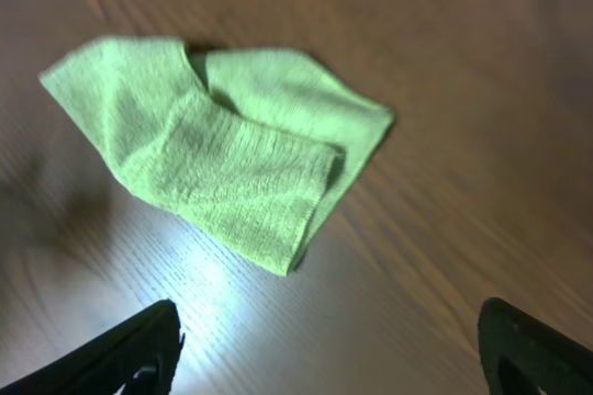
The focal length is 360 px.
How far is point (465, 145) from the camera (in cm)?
27.4
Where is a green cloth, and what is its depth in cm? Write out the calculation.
Location: (233, 135)
Edges: (92, 42), (338, 200)
Size in the image = sqrt((338 - 92)**2 + (200 - 42)**2) = 292 px
Real size ~ 25.4 cm
Distance = focal length * real size / size in the image = 360 * 25.4 / 292 = 31.3 cm
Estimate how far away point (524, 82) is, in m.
0.266
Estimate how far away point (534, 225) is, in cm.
26.6
